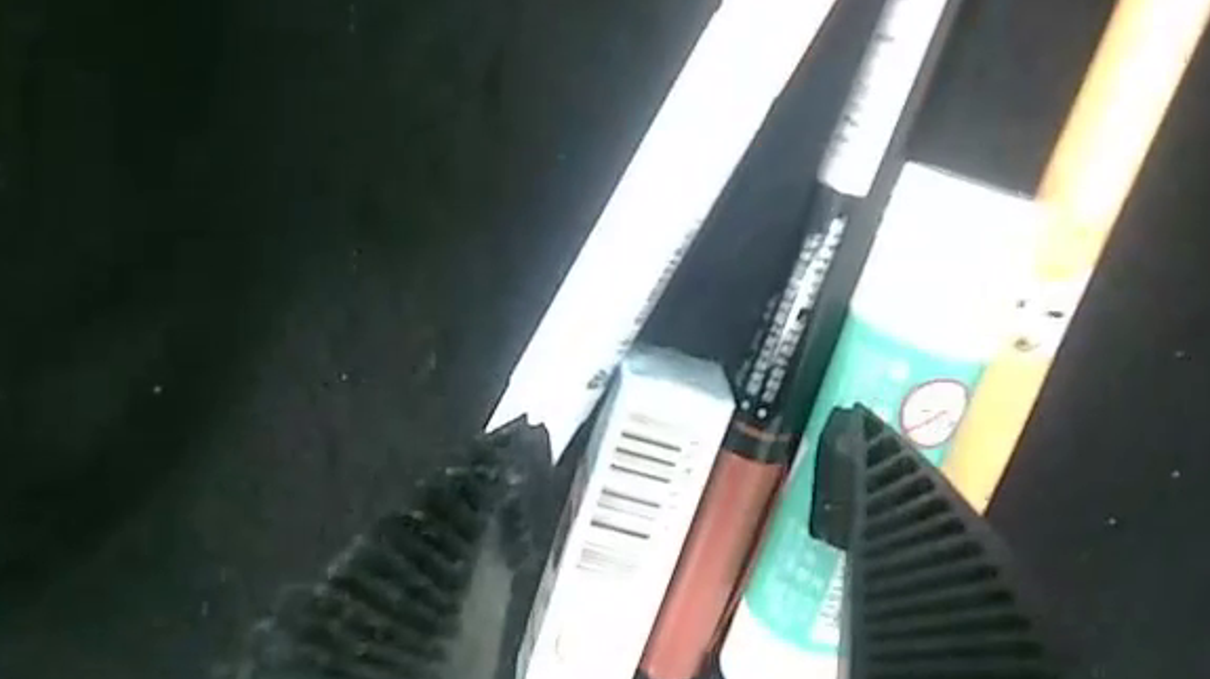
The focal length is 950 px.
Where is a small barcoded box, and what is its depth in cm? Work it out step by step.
Position in the image: (617, 553)
Opposite edges: (559, 525), (673, 568)
Size in pixels = √((673 − 559)² + (568 − 525)²) = 122 px
Real size ≈ 1.8 cm
Depth = focal length × real size / size in pixels = 950 × 1.8 / 122 = 14.0 cm
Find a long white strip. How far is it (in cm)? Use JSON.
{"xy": [714, 143], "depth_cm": 12.8}
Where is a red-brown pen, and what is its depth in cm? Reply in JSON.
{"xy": [817, 322], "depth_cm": 13.7}
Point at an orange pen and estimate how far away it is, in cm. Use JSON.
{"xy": [1133, 122], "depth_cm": 12.8}
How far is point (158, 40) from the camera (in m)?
0.132
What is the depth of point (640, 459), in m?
0.133
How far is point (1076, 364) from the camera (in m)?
0.151
